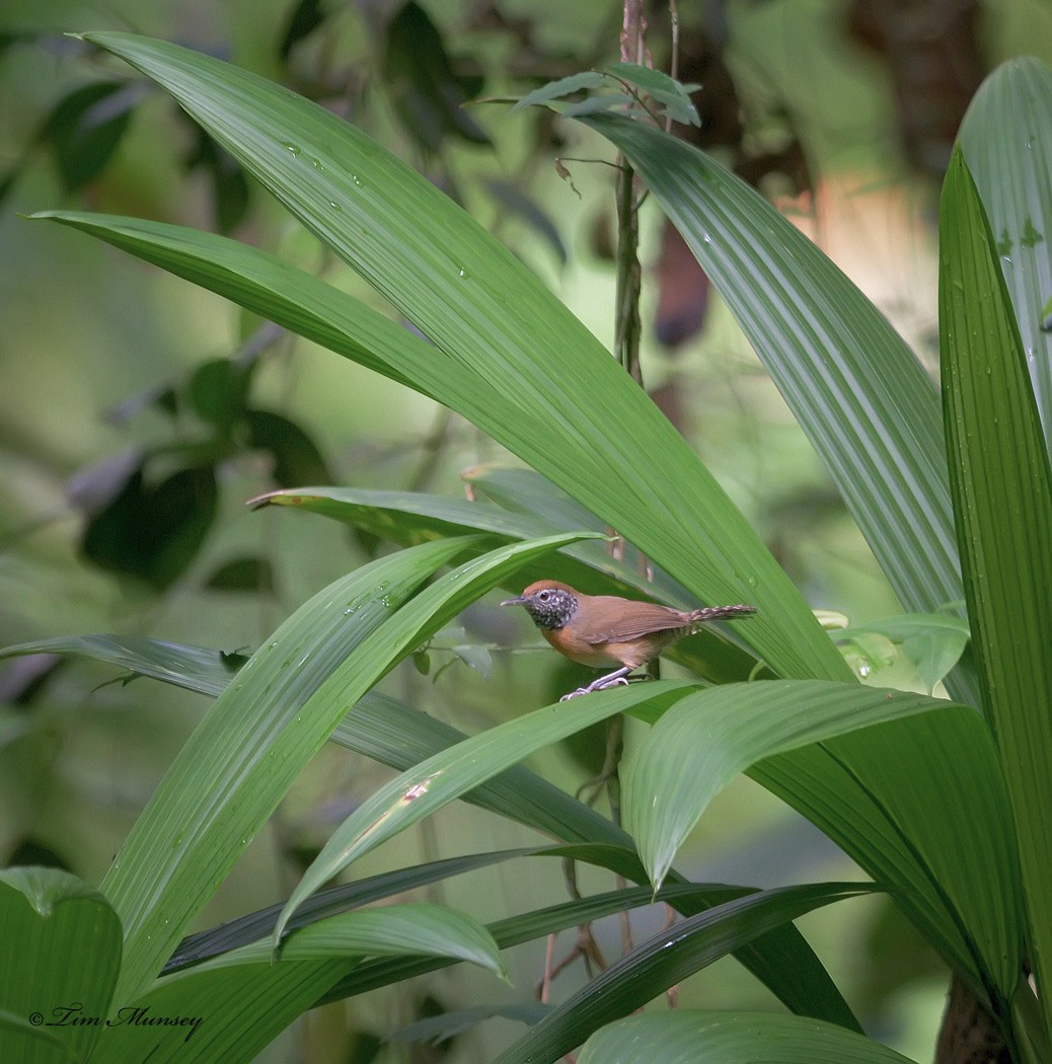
Prompt: Quick one: the spot at (x=981, y=824) or the broad green leaf seen at (x=495, y=339), which is farther out from the camera? Reply in plain English.
Response: Of the broad green leaf seen at (x=495, y=339) and the spot at (x=981, y=824), the one farther from the camera is the broad green leaf seen at (x=495, y=339).

Prompt: Say the depth of the bird. Reply in plain English.
Response: Measured from the camera, the bird is 76.2 cm away.

Prompt: How far does the spot at (x=584, y=362) lie from the point of view of this shot? Reply in plain English.
Response: From where the picture was taken, the spot at (x=584, y=362) is about 69.1 cm away.

Prompt: How far is it from the broad green leaf seen at (x=495, y=339) over to the bird seen at (x=609, y=626)? Reply in plain English.
Response: The 3D distance between the broad green leaf seen at (x=495, y=339) and the bird seen at (x=609, y=626) comes to 16.3 cm.

Prompt: Camera-to-spot at (x=978, y=902) range? Reply in plain English.
Response: The picture puts the spot at (x=978, y=902) at a depth of 60.9 cm.

